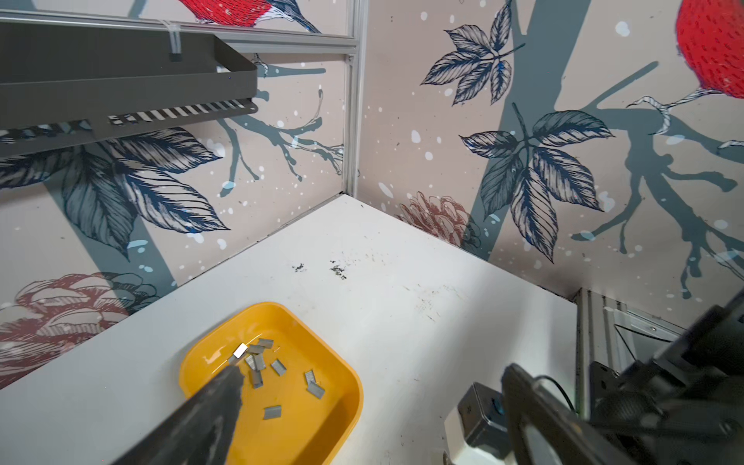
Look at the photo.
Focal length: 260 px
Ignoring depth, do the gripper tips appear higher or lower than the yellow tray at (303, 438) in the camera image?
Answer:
higher
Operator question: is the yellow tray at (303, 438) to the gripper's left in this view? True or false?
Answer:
true
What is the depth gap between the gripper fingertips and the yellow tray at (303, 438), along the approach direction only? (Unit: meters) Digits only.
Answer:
0.140
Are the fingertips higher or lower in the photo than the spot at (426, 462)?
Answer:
higher
